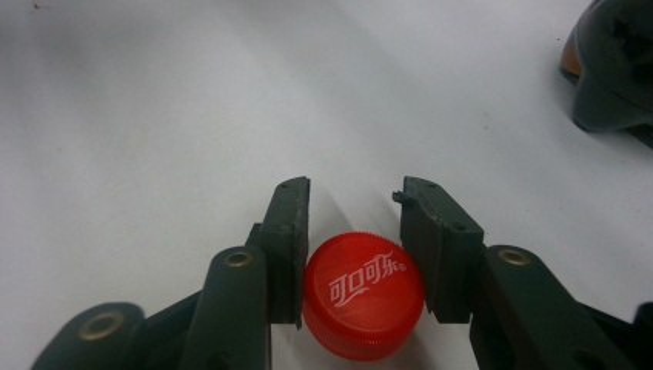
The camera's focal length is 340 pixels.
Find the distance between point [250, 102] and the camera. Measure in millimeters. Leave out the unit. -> 139
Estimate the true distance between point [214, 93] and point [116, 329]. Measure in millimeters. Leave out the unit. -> 109
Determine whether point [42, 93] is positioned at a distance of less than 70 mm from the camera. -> no
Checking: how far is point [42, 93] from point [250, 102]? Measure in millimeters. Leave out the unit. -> 98
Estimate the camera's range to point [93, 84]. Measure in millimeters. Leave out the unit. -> 150
